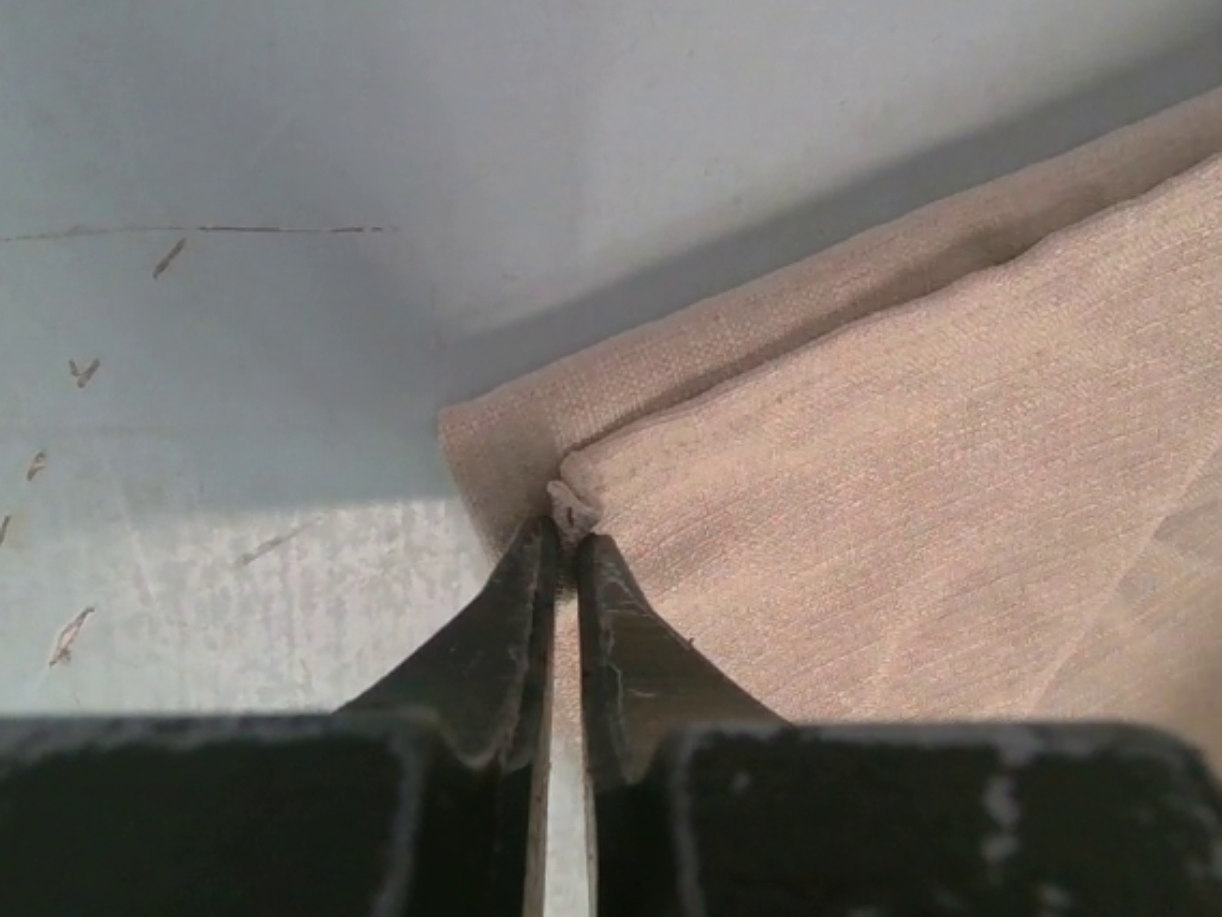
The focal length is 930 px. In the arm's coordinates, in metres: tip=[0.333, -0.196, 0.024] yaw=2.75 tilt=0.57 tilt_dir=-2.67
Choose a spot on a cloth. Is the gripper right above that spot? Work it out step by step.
Cloth: pixel (991, 473)
Spot straight below the gripper: (540, 511)
Gap right in the picture: about 0.092 m
Gap up in the picture: about -0.006 m (measured parallel to the ground, though from here the point appears above the landing spot)
Picture right, in the arm's axes = (cos(yaw), sin(yaw)) = (cos(2.75), sin(2.75)) = (-0.924, 0.382)
Picture up, in the arm's axes = (-sin(yaw), cos(yaw)) = (-0.382, -0.924)
Move = gap right * picture right + gap up * picture up = 0.092 * (-0.924, 0.382) + (-0.006) * (-0.382, -0.924) = (-0.083, 0.041) m
Goal = tip + move = (0.333, -0.196) + (-0.083, 0.041) = (0.250, -0.155) m
Distance to move = sqrt((-0.083)^2 + 0.041^2) = 0.093 m
Lined up (within 0.02 m)? 0.093 >= 0.02, so no
